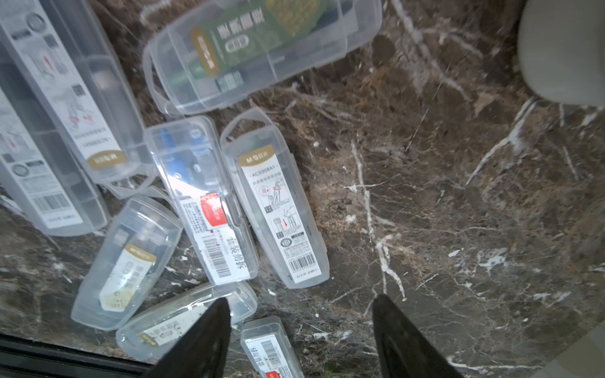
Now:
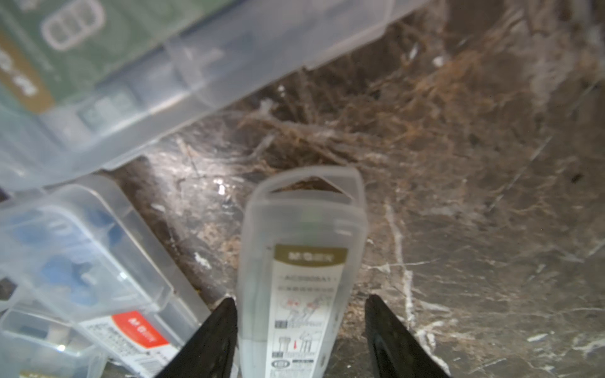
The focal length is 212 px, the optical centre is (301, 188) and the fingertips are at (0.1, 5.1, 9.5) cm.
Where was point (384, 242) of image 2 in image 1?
[352, 169]
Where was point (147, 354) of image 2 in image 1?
[211, 232]
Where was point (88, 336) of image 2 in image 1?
[181, 212]
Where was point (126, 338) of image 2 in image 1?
[202, 216]
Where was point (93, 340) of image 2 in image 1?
[183, 216]
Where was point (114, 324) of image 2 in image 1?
[199, 203]
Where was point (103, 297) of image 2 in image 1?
[200, 181]
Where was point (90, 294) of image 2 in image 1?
[194, 178]
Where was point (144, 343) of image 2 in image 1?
[212, 221]
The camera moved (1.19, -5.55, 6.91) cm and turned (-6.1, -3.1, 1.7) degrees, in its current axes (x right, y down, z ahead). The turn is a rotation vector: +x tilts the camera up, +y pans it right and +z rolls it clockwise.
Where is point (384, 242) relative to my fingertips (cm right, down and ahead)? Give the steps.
Match in image 1: (352, 169)
Lens distortion: small
Corrected for the turn = (352, 169) rotated by (6.1, 3.1, -1.7) degrees = (364, 144)
Parallax in y = 144 - 242 = -98 px
Pixels from centre = 144 - 188 = -44 px
Depth = (focal length * move down - pixels from centre * move ahead) / parallax = (212 * (-5.55) - (-44) * 6.91) / (-98) = (-1176.6 - (-304.04)) / (-98) = -872.56 / (-98) = 8.9 cm
Right of the camera ≈ 3.5 cm
Down from the camera ≈ 2.1 cm
From the fingertips = (right, down, depth) - fingertips = (3.5, 2.1, 8.9) - (0.1, 5.1, 9.5) = (3.4, -3.0, -0.6) cm
Between the fingers? no
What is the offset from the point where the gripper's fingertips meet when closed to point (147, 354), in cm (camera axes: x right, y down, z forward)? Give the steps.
Match in image 1: (211, 232)
Lens distortion: small
Corrected for the turn = (211, 232) rotated by (6.1, 3.1, -1.7) degrees = (227, 211)
Parallax in y = 211 - 354 = -143 px
Pixels from centre = 211 - 188 = 23 px
Depth = (focal length * move down - pixels from centre * move ahead) / parallax = (212 * (-5.55) - 23 * 6.91) / (-143) = (-1176.6 - 158.93) / (-143) = -1335.53 / (-143) = 9.3 cm
Right of the camera ≈ -6.7 cm
Down from the camera ≈ 6.8 cm
From the fingertips = (right, down, depth) - fingertips = (-6.7, 6.8, 9.3) - (0.1, 5.1, 9.5) = (-6.8, 1.7, -0.2) cm
Between the fingers? no
